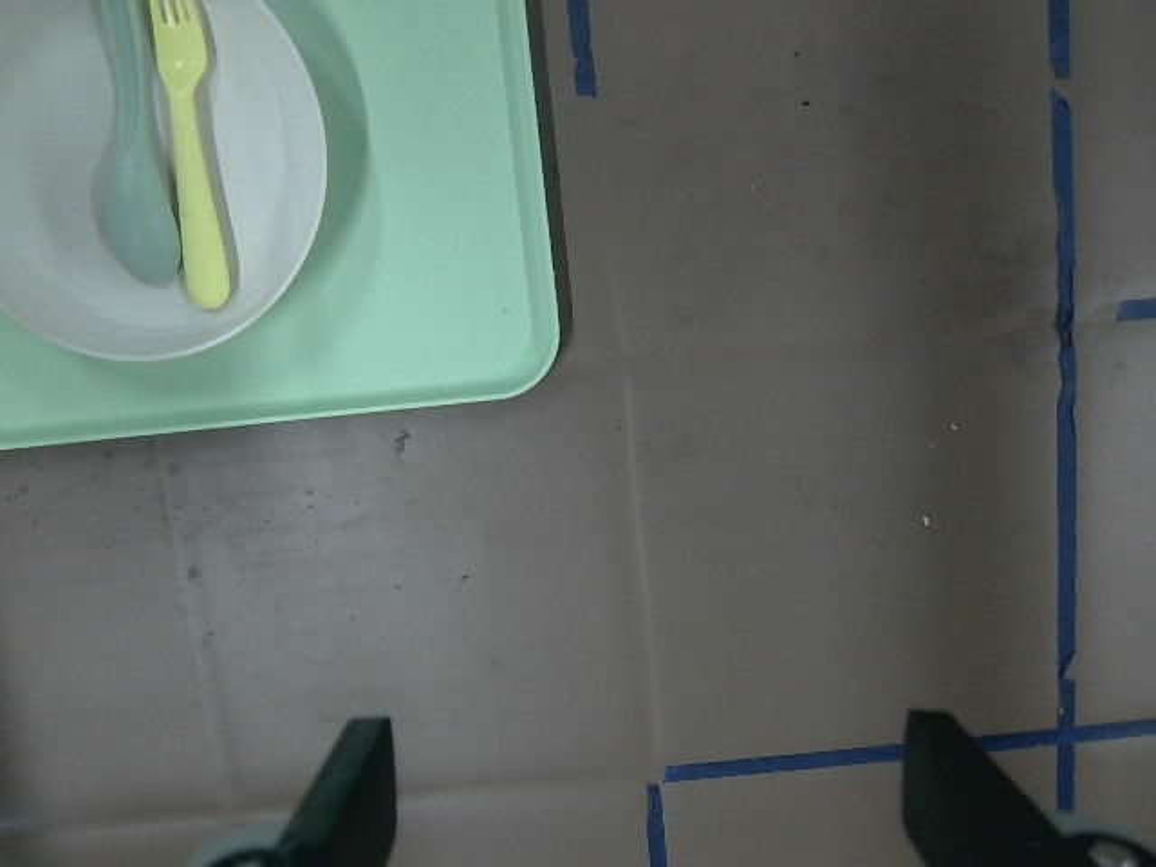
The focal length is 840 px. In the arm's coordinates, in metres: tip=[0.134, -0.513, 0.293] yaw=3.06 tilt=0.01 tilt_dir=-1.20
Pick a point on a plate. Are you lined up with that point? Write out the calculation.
Plate: at (65, 288)
Spot straight below the gripper: (608, 486)
Error right in the picture ≈ -0.279 m
Error up in the picture ≈ 0.112 m
Picture right, in the arm's axes = (cos(yaw), sin(yaw)) = (cos(3.06), sin(3.06)) = (-0.997, 0.082)
Picture up, in the arm's axes = (-sin(yaw), cos(yaw)) = (-0.082, -0.997)
Move = error right * picture right + error up * picture up = -0.279 * (-0.997, 0.082) + 0.112 * (-0.082, -0.997) = (0.269, -0.135) m
New position = tip + move = (0.134, -0.513) + (0.269, -0.135) = (0.403, -0.648) m
Length of the move = sqrt(0.269^2 + (-0.135)^2) = 0.301 m
Lined up (within 0.02 m)? 0.301 >= 0.02, so no
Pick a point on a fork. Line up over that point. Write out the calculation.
Fork: at (177, 27)
Spot straight below the gripper: (608, 486)
Error right in the picture ≈ -0.205 m
Error up in the picture ≈ 0.233 m
Picture right, in the arm's axes = (cos(yaw), sin(yaw)) = (cos(3.06), sin(3.06)) = (-0.997, 0.082)
Picture up, in the arm's axes = (-sin(yaw), cos(yaw)) = (-0.082, -0.997)
Move = error right * picture right + error up * picture up = -0.205 * (-0.997, 0.082) + 0.233 * (-0.082, -0.997) = (0.185, -0.249) m
New position = tip + move = (0.134, -0.513) + (0.185, -0.249) = (0.319, -0.762) m
Length of the move = sqrt(0.185^2 + (-0.249)^2) = 0.310 m
Lined up to begin with (within 0.02 m)? 0.310 >= 0.02, so no
